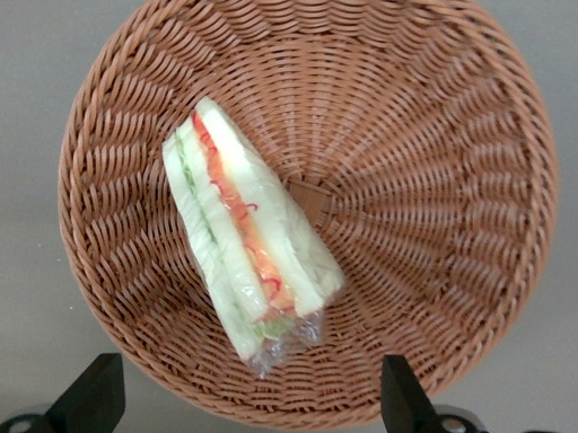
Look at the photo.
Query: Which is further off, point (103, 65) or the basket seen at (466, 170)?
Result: The basket seen at (466, 170).
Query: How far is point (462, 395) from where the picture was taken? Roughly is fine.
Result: 14 inches.
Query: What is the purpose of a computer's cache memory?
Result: Cache memory stores frequently used data so that the processor can access it quickly.
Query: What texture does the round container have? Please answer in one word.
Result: Woven
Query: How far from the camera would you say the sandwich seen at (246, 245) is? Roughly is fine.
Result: 8 inches.
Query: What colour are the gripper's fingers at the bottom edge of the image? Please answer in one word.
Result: Black
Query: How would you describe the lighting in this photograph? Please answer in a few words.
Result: Soft and fairly even
